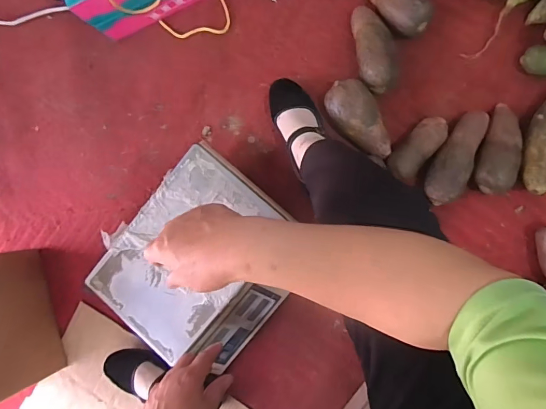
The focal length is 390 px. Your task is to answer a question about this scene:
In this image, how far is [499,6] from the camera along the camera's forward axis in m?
0.690

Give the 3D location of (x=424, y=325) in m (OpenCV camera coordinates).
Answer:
(0.107, 0.086, 0.268)

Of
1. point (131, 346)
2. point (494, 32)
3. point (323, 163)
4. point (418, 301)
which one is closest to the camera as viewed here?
point (418, 301)

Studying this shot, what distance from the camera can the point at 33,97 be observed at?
3.029 feet

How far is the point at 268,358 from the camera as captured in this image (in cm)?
78.8

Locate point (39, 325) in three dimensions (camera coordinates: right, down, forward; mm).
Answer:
(-451, 236, 798)

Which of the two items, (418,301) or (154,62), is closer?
(418,301)

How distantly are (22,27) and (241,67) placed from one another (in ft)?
1.736

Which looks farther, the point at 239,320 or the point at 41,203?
the point at 41,203

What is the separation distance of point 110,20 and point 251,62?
11.04 inches

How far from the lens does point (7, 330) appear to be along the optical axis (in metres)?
0.734

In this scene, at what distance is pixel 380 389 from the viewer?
41.1cm

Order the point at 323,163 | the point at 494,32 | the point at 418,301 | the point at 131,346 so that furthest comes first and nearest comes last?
the point at 131,346, the point at 494,32, the point at 323,163, the point at 418,301

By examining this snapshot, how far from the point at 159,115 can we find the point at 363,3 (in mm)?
469

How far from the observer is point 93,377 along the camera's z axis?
0.883 metres

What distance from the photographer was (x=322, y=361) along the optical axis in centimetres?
75.9

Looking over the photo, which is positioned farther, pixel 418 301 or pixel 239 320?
pixel 239 320

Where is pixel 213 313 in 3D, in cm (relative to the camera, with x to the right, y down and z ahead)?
(-10.4, 19.4, 70.2)

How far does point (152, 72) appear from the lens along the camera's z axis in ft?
2.794

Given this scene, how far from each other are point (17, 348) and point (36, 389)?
0.671ft

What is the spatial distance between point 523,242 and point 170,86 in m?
0.759

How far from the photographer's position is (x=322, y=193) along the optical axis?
57.3 cm

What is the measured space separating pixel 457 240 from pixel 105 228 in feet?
2.363
